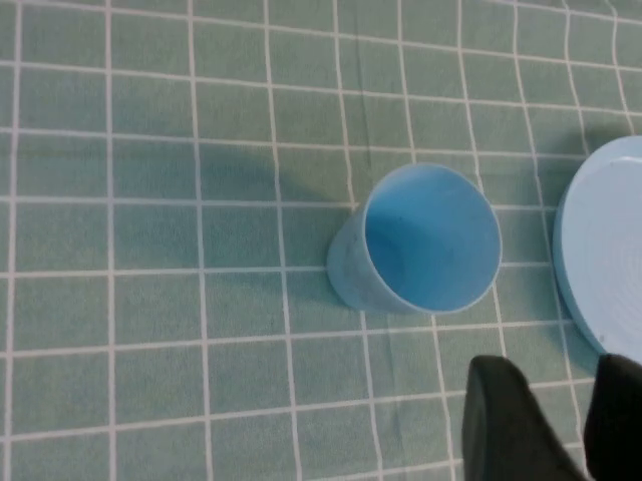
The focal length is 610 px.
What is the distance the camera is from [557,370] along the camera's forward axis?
439 mm

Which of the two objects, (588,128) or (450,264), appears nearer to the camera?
(450,264)

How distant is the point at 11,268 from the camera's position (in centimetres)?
35.1

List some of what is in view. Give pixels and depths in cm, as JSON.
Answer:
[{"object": "cup", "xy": [421, 241], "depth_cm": 39.8}]

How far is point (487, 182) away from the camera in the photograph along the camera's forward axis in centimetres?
46.5

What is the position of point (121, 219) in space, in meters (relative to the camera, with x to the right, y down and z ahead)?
(-0.124, -0.016, 0.377)

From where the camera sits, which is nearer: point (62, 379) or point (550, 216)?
point (62, 379)

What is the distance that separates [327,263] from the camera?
0.406 meters

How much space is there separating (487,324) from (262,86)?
9.12 inches

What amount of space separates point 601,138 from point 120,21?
38.3 cm

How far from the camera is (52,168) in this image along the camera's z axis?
0.374 metres

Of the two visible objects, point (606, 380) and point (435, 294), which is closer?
point (606, 380)

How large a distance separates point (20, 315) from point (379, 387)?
0.219m

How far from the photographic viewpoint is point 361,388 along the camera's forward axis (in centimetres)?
39.3

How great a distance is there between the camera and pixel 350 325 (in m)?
0.403

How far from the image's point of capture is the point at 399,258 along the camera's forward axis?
417mm

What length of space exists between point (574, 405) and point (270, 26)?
35.1cm

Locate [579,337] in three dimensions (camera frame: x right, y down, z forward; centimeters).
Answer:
(18.8, 6.7, 45.3)
